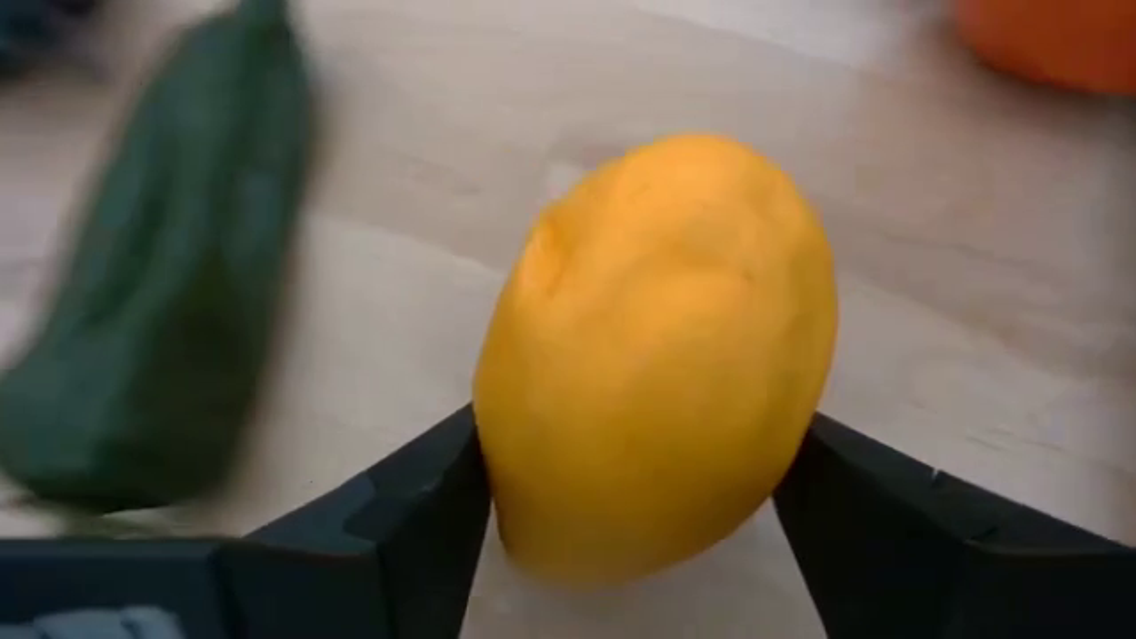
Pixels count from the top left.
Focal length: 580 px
Do you know how wide the yellow-orange oval lemon located at <657, 355> is? No need to be exact. -> That'd be about 48 mm.
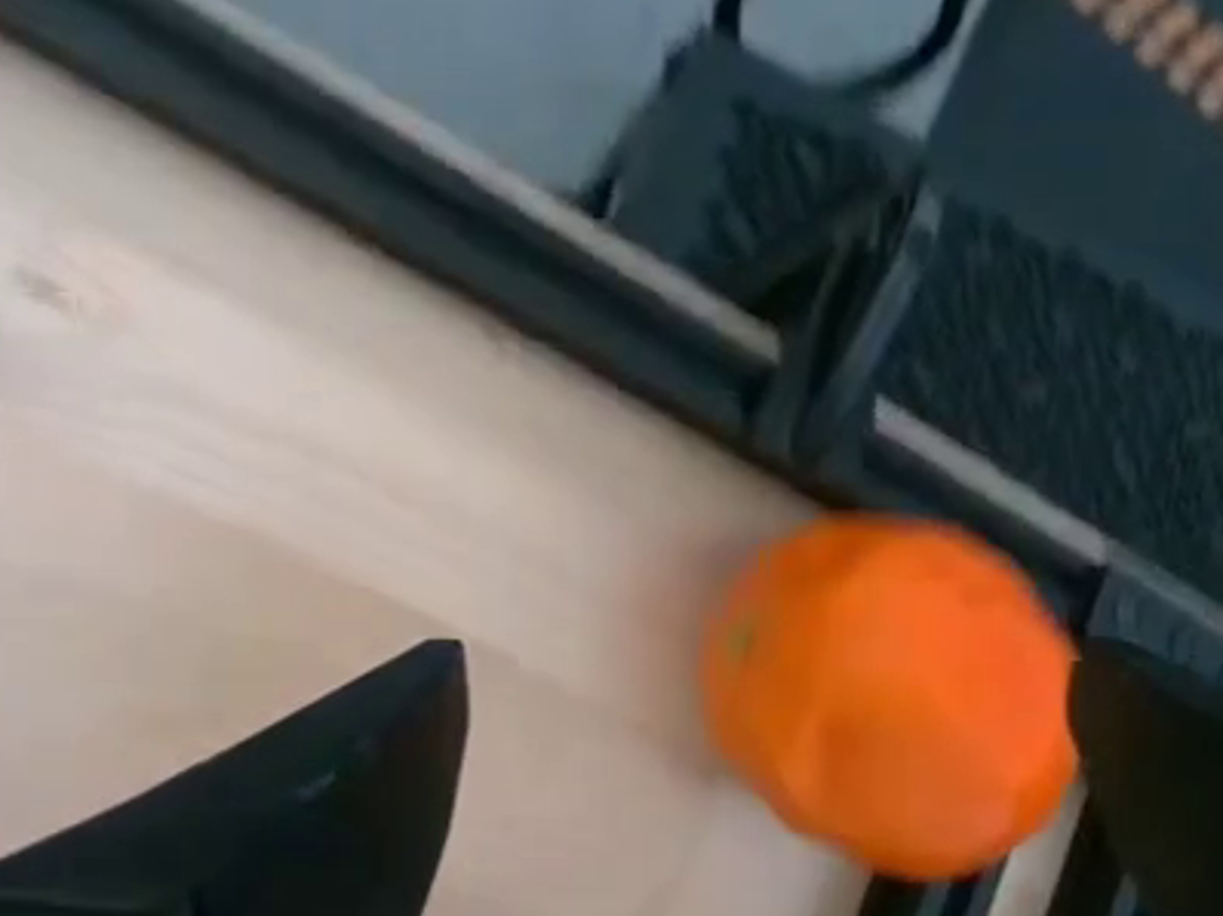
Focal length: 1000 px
Do you know how wide the loose orange located at <892, 696> is? No need to be exact. -> That'd be about 77 mm.
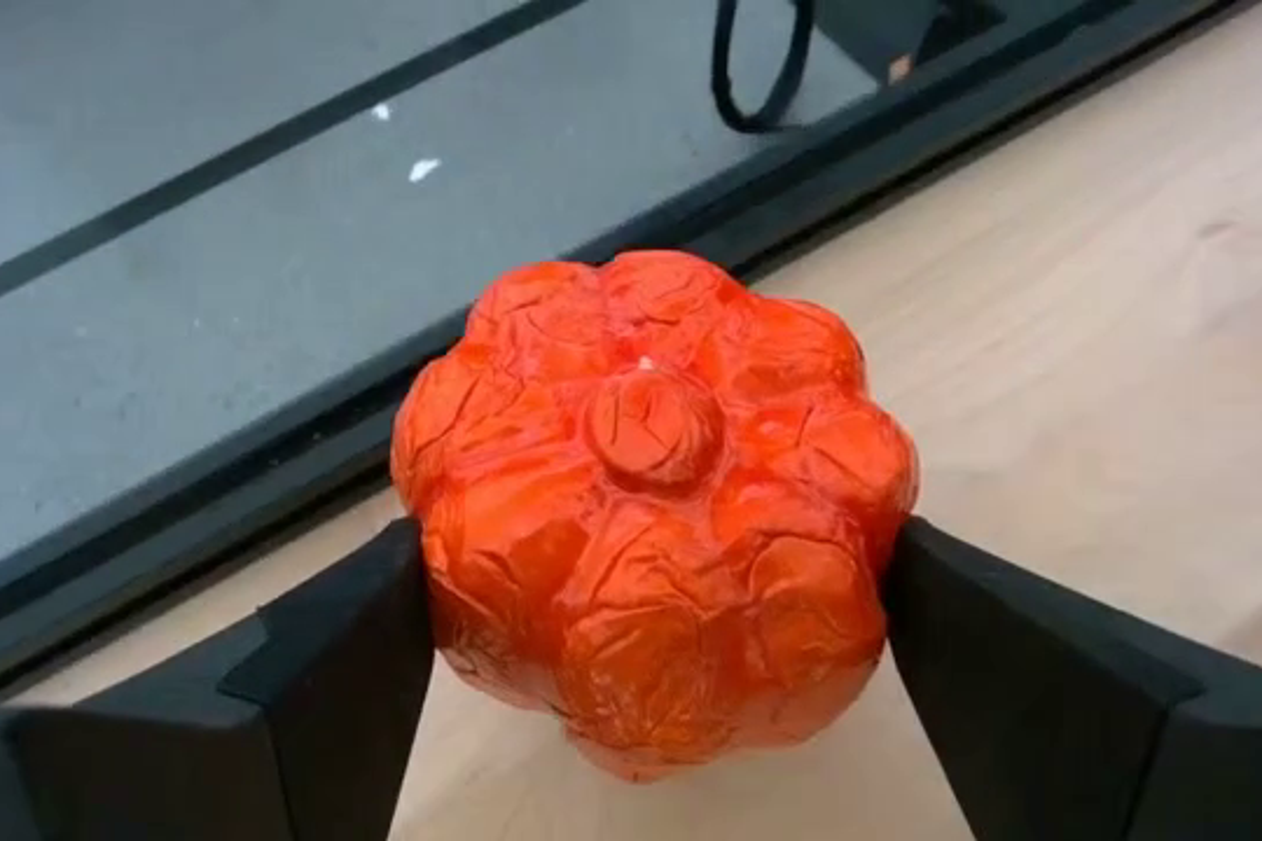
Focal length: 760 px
Do you know how wide the small toy tomato located at <653, 505> is? No need to be exact. -> That'd be about 62 mm.
